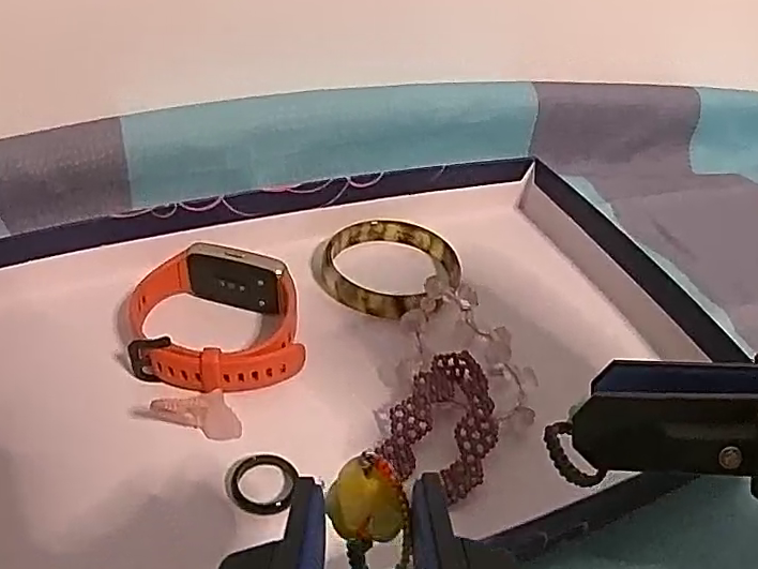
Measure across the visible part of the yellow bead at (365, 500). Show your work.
Real span ≈ 1.7 cm
Edge pixels: (353, 458), (378, 541)
Span in the image = √((378 - 353)² + (541 - 458)²) = 87 px
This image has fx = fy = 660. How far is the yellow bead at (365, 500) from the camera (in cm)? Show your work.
Depth = focal length · real span / span in the image = 660 · 1.7 / 87 = 12.9 cm
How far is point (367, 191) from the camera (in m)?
0.308
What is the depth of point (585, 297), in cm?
29.9
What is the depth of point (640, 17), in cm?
40.3
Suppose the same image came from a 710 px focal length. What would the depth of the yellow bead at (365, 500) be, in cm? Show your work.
Depth = focal length · real span / span in the image = 710 · 1.7 / 87 = 13.9 cm
